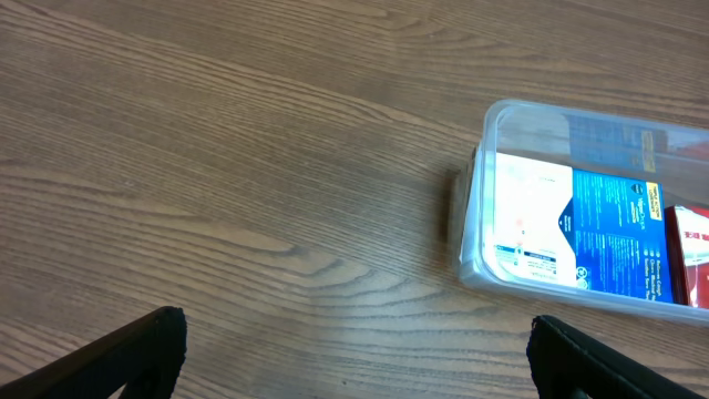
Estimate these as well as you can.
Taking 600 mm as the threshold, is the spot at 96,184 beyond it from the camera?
no
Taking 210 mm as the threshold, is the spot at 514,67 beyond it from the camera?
yes
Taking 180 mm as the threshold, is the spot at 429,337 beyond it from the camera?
yes
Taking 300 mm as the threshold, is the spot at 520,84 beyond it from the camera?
yes
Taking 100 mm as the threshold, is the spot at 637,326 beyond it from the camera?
yes
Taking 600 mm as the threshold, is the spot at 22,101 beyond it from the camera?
no
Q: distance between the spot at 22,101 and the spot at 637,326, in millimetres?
598
